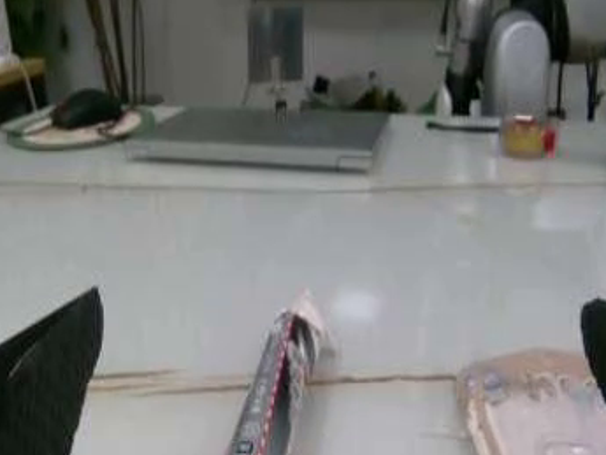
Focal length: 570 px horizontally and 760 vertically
What's the depth to the surface at x=466, y=257 in cm?
Answer: 47
For this image, is the surface at x=204, y=43 less than 100 centimeters away from the camera?
Answer: No.
What's the distance from my viewpoint to the surface at x=396, y=32 in cm?
Answer: 238
Distance of the surface at x=341, y=443 from the lens in cm?
Answer: 29
Depth reading at the surface at x=155, y=315 in cm?
Answer: 40
Work out how far the surface at x=410, y=141 is from the camera's viewpoint. Use cm.
Answer: 74
How far does the camera sit from the surface at x=452, y=394 in cm?
Answer: 32
